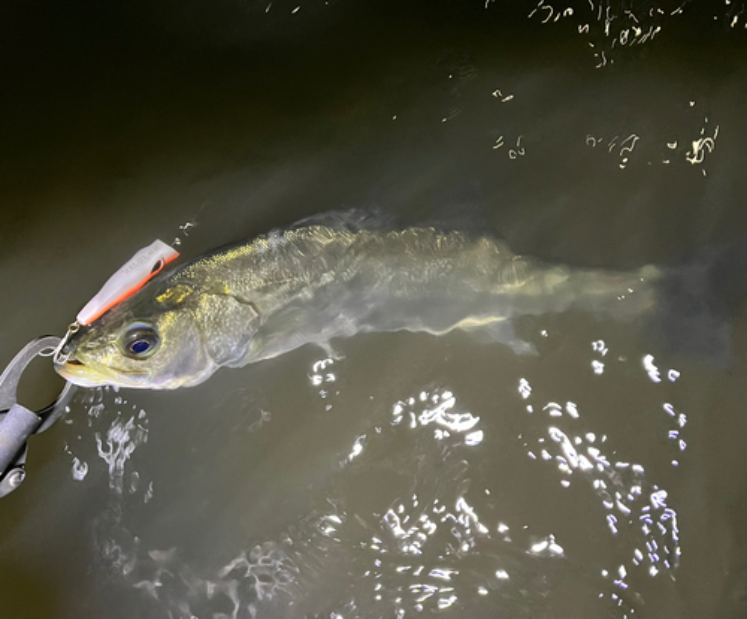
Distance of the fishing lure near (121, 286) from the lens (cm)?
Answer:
51.1
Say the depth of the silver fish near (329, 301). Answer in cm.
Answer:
56.0
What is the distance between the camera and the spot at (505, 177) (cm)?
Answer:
59.4
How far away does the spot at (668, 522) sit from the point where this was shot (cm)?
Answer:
52.2
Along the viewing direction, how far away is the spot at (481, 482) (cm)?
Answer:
54.3
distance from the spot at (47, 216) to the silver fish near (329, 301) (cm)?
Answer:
22.9
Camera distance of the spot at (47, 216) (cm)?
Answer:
59.5
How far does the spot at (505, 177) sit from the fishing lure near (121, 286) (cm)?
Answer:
29.1
